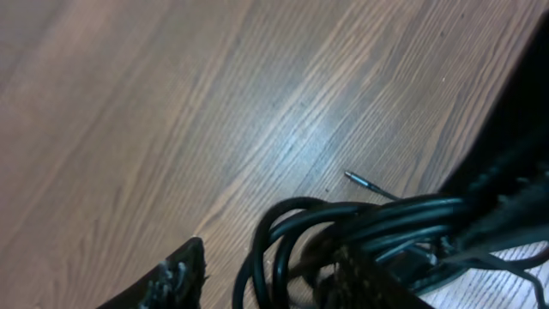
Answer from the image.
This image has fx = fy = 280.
**Question:** For this image, determine the depth of the spot at pixel (25,126).
**Answer:** About 39.8 centimeters.

**Question:** Give the depth of the spot at pixel (396,251) relative to the camera.
**Answer:** About 9.9 centimeters.

**Question:** What is the distance between the camera and the spot at pixel (111,116)?
**Answer:** About 37.9 centimeters.

**Question:** Depth to the spot at pixel (274,162), please.
**Answer:** About 33.6 centimeters.

